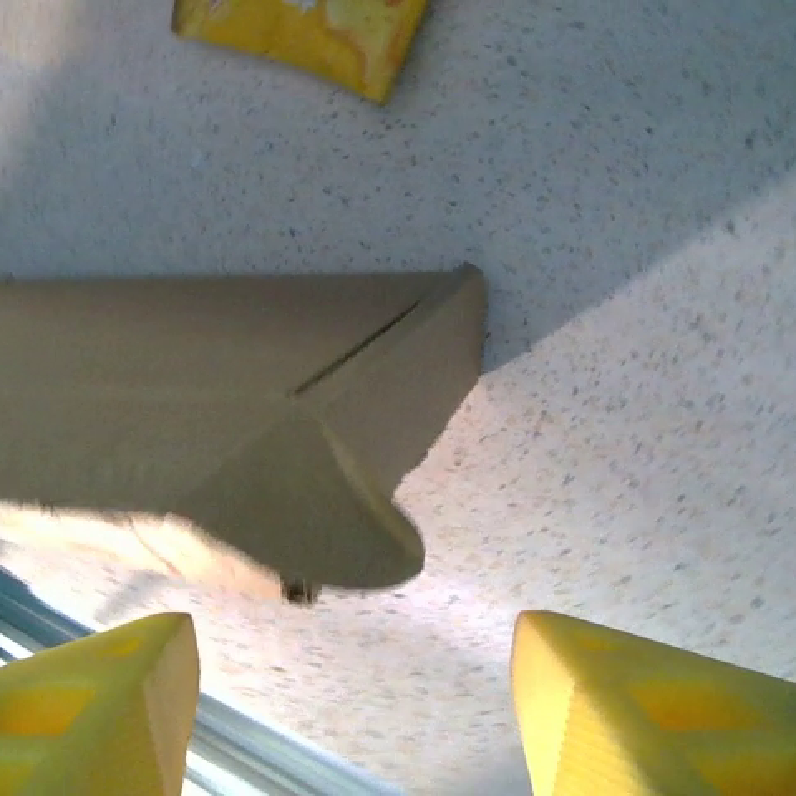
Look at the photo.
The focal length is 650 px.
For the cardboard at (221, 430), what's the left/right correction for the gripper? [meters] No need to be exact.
0.03m left, roughly.

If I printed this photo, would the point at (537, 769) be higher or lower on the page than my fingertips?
The point at (537, 769) is lower in the photo.

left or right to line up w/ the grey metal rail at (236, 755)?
Pretty sure it's left.

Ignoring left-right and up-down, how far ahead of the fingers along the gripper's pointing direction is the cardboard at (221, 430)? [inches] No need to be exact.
About 2in.

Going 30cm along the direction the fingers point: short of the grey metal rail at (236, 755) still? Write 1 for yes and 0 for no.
0

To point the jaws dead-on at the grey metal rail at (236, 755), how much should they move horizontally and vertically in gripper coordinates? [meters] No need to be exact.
Shift 0.06m left and 0.26m down.

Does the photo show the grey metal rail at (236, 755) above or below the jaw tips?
In the photo, the grey metal rail at (236, 755) is below the jaw tips.

